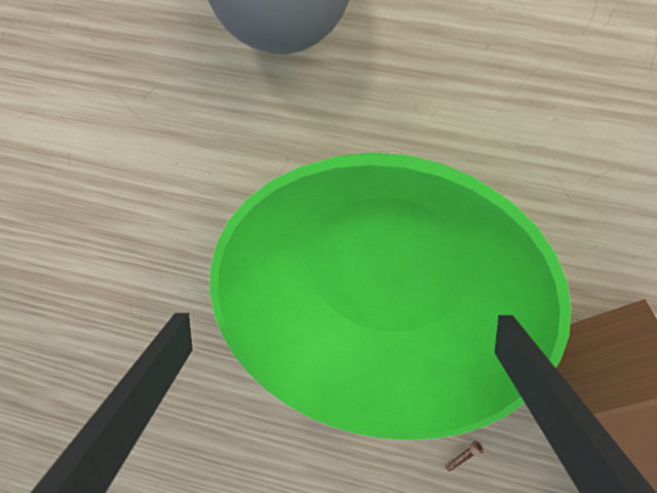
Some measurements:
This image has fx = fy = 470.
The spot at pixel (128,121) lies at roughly 6.9in from the camera.
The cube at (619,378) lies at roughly 5.9in from the camera.
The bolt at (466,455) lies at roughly 8.8in from the camera.
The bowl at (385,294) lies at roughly 7.3in from the camera.
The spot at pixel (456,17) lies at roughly 5.3in from the camera.
